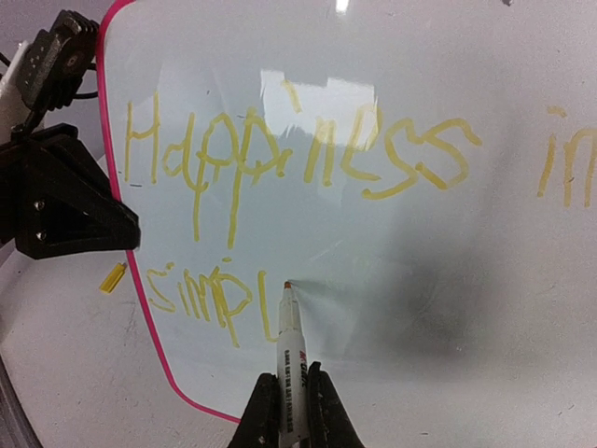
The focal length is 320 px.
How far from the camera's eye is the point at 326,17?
10.0cm

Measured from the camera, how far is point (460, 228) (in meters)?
0.112

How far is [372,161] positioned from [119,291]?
1.108ft

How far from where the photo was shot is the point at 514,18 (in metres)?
0.078

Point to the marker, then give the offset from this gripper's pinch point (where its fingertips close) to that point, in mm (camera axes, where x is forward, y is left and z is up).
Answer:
[287, 327], offset (20, 4, 14)

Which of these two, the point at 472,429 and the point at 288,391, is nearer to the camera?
the point at 288,391

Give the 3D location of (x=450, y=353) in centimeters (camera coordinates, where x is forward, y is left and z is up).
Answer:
(13.1, -7.4, -6.1)

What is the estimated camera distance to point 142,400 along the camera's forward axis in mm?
250

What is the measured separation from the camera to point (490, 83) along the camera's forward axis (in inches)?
3.54

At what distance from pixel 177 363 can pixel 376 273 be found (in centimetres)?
15.6

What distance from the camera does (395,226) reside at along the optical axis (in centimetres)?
12.1

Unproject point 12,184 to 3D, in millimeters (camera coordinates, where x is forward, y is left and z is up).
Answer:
(131, 156, 22)

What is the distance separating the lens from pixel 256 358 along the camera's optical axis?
0.172m

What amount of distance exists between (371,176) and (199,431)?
247 mm

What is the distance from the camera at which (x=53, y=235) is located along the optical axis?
0.159 metres

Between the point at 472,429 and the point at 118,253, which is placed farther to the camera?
the point at 118,253

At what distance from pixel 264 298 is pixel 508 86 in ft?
0.459

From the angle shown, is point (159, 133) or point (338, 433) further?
point (159, 133)
